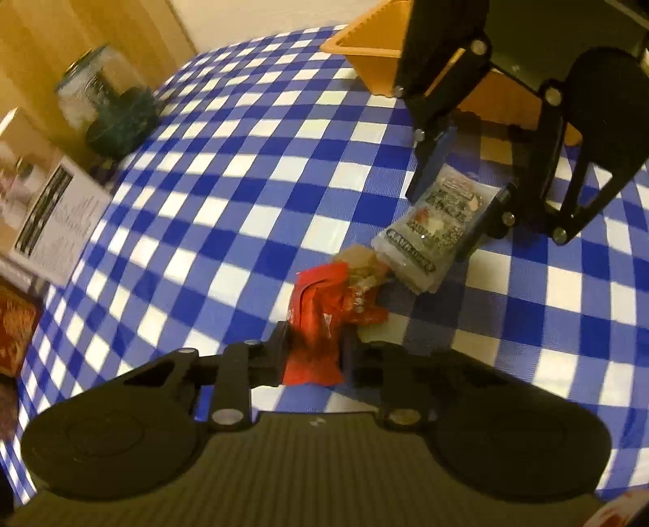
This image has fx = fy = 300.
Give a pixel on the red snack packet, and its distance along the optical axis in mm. (316, 324), 145 mm
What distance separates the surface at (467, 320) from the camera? Roughly 155 mm.
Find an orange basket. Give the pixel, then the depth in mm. (365, 48), 207 mm
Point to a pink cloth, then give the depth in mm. No pink cloth visible.
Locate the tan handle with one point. Not visible.
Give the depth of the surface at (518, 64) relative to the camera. Roughly 82 mm.
